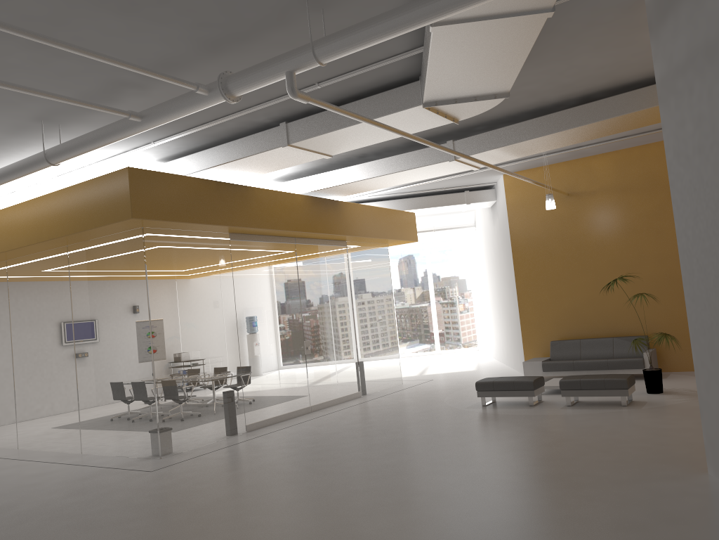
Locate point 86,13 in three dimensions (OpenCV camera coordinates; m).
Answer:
(-2.31, -2.16, 5.26)

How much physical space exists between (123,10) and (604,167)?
1030 cm

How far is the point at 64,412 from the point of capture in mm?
9983

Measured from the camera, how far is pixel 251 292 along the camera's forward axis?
10.6 m

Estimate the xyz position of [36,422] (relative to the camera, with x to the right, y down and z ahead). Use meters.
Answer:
(-5.40, 2.56, 10.42)

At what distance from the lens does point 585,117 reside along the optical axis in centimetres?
877

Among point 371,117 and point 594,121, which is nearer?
point 371,117

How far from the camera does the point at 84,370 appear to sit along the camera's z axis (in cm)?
968

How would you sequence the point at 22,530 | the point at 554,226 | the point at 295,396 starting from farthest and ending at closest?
the point at 554,226 → the point at 295,396 → the point at 22,530

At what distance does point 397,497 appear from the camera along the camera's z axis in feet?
19.3

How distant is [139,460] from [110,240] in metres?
3.23

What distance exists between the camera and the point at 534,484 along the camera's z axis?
5859 mm

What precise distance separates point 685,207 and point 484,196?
31.7 feet

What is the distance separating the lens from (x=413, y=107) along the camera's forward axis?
291 inches

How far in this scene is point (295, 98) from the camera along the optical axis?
564cm

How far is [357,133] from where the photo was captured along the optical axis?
8.21m

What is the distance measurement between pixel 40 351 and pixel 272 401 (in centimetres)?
393

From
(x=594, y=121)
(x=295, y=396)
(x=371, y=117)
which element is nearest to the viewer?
(x=371, y=117)

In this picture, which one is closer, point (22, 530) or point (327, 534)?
point (327, 534)

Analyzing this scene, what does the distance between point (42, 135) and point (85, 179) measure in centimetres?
319

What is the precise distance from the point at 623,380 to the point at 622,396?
239 mm

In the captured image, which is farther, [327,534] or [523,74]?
[523,74]

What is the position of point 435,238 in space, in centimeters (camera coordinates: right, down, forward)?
(270, -113, 2207)
